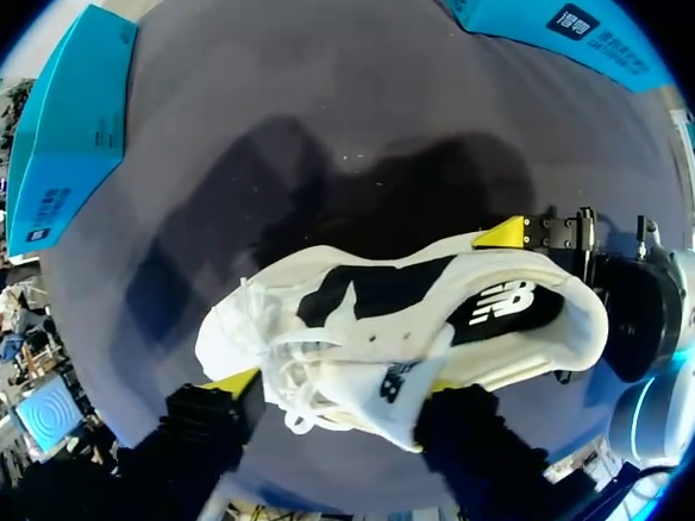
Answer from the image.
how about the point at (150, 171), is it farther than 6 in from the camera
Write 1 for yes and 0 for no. 1
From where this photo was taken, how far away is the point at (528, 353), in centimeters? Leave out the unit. 11.9
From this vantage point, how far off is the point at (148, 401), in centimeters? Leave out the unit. 27.4
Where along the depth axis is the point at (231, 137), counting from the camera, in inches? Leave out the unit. 7.4
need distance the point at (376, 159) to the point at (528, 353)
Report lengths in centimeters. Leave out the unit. 17.2
